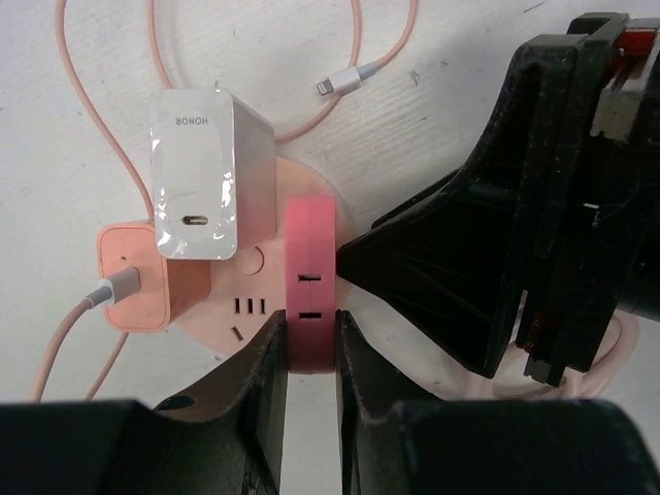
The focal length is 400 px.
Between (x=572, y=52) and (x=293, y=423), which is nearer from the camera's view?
(x=572, y=52)

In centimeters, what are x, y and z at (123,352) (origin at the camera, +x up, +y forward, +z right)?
(-5.9, 23.3, -12.5)

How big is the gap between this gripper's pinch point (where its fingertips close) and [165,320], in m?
0.059

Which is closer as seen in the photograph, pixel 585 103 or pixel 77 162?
pixel 585 103

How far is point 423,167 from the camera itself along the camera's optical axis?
0.205 m

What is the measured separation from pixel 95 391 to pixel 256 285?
0.140 metres

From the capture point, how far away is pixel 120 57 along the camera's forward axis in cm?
20.8

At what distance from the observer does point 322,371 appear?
135mm

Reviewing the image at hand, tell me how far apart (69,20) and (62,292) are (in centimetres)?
14.8

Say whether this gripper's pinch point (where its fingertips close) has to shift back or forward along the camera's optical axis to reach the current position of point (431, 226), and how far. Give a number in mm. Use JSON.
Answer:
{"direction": "back", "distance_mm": 23}

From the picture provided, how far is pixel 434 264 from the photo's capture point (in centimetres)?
13.3

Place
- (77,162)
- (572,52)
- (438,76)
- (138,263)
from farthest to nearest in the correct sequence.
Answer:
(77,162), (438,76), (138,263), (572,52)

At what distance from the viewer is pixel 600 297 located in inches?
3.86

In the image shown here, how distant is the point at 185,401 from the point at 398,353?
0.161m

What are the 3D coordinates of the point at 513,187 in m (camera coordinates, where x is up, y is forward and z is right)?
(0.016, 0.101, 0.044)

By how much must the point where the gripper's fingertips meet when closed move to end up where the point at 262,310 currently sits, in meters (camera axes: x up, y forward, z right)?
(-0.003, 0.038, -0.026)

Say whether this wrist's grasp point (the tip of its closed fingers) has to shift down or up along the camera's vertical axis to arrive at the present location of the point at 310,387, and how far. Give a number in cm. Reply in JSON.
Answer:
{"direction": "down", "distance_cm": 5.3}

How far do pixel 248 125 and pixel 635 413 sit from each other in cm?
24.6

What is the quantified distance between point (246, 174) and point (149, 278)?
58 millimetres

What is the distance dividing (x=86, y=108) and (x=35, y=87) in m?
0.030

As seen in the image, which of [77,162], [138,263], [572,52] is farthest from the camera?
[77,162]

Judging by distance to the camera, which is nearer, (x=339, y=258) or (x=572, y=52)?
(x=572, y=52)

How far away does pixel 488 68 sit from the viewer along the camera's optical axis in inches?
7.69

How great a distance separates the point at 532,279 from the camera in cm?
11.3

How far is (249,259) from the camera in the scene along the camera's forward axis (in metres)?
0.176

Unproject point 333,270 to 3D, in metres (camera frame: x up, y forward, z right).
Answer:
(-0.006, 0.128, -0.001)

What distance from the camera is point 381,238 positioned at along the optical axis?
0.143 m
